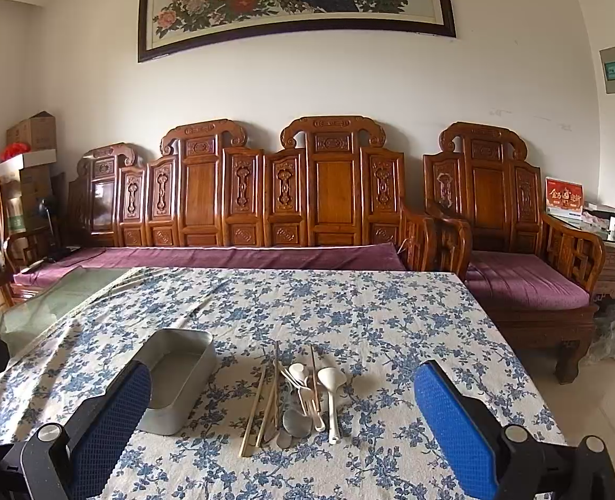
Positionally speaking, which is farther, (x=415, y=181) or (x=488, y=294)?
(x=415, y=181)

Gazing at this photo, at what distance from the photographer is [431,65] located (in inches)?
56.22

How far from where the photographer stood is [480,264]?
4.074 ft

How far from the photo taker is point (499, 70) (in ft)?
4.478

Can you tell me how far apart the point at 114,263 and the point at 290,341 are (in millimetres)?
1277

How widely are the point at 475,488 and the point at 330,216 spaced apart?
5.100 feet

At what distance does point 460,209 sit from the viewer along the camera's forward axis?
1511 millimetres

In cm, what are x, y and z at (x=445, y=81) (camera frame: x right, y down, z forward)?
(73.8, -89.6, 144.0)

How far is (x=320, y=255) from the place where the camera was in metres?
1.453

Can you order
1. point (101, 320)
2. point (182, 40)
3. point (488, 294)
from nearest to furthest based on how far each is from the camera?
point (101, 320) < point (488, 294) < point (182, 40)

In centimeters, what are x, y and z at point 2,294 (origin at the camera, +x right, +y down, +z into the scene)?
(-181.5, 22.4, 129.2)

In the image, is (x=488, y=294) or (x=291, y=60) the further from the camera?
(x=291, y=60)

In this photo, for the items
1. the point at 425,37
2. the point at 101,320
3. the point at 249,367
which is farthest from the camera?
the point at 425,37

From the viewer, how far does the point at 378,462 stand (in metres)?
0.340

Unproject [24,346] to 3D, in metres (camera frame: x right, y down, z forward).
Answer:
(-0.682, 0.220, 0.538)

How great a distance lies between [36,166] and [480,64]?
276.1 centimetres

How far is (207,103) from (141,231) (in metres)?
0.830

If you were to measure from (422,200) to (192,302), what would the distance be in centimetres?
126.8

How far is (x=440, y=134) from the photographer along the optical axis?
152.4 cm

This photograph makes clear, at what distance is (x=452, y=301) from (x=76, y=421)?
825mm

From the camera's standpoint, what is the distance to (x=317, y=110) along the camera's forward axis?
5.190 feet

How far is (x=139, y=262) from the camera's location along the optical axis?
145.4 cm
